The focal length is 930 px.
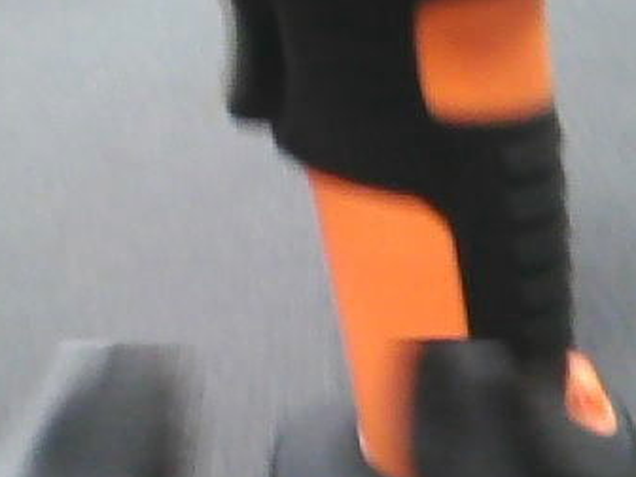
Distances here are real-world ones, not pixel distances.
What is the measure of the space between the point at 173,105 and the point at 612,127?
0.20 metres

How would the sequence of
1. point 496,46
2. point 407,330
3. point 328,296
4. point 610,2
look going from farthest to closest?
point 610,2
point 328,296
point 407,330
point 496,46

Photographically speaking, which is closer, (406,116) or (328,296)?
(406,116)

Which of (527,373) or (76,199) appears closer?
(527,373)

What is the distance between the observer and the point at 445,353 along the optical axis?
0.404ft

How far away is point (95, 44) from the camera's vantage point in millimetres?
527

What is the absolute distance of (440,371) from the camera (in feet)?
0.39

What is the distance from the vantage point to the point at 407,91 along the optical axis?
0.14 m

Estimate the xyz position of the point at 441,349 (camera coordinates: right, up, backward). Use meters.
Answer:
(0.016, -0.015, -0.127)

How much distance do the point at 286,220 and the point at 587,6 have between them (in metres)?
0.22

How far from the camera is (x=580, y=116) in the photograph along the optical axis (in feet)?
1.22

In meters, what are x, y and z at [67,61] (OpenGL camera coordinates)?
(-0.140, 0.098, -0.510)

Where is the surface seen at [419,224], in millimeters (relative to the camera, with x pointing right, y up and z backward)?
(16, 2, -154)

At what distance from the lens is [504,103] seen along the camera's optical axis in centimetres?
14.3

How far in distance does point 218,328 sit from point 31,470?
0.663ft

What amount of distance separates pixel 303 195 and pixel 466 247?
0.648ft

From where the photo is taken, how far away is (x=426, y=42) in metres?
0.14

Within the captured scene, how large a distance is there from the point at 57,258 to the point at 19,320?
3.6 centimetres

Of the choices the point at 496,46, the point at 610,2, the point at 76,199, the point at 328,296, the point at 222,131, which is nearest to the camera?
the point at 496,46

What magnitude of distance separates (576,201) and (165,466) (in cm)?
25.4

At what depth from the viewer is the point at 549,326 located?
0.558 ft

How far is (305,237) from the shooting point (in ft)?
1.07

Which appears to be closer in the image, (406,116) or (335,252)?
(406,116)
